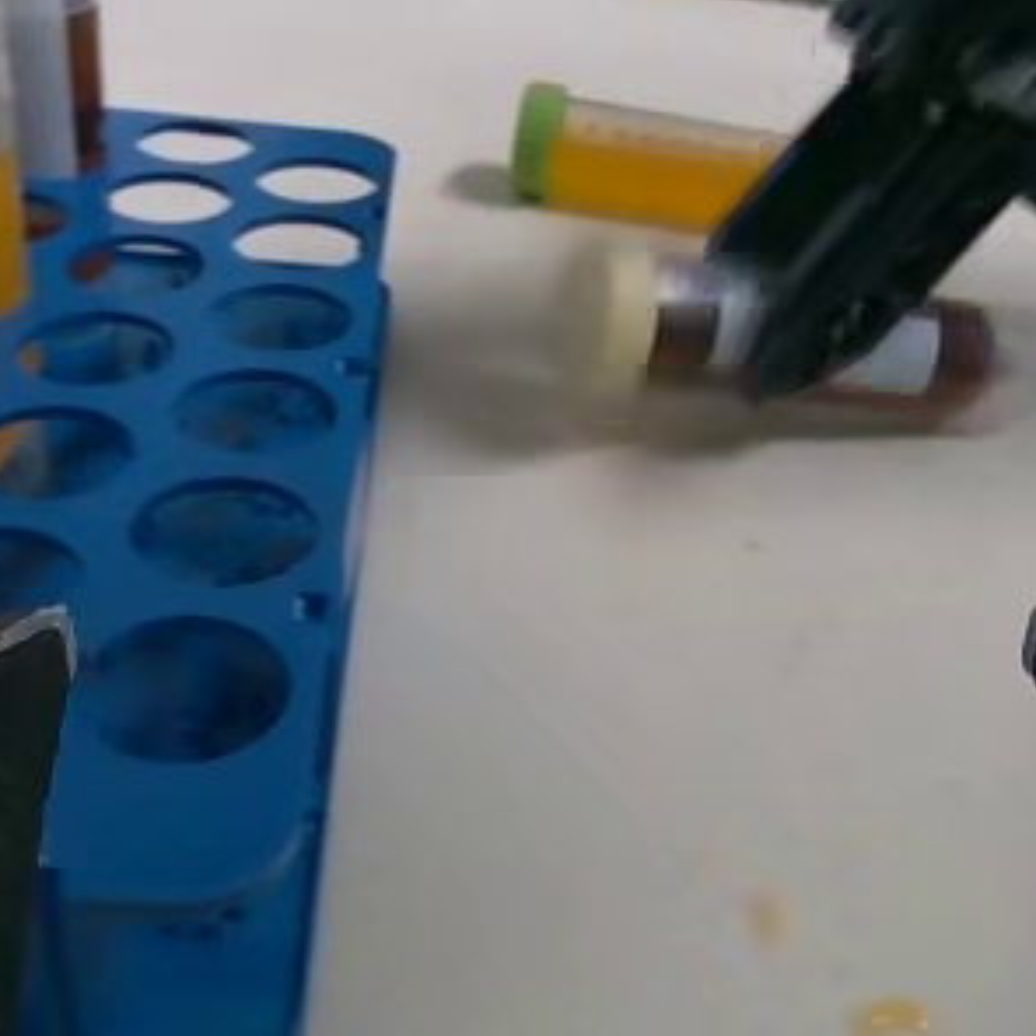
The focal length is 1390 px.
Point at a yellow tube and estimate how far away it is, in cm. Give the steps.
Position in the image: (680, 155)
Edge pixels: (631, 220), (654, 114)
Apparent size = √((654 - 631)² + (220 - 114)²) = 108 px
Physical size ≈ 3.3 cm
Depth = focal length × physical size / apparent size = 1390 × 3.3 / 108 = 42.5 cm
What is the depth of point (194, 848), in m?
0.158
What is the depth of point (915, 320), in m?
0.316
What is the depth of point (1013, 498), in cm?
30.8
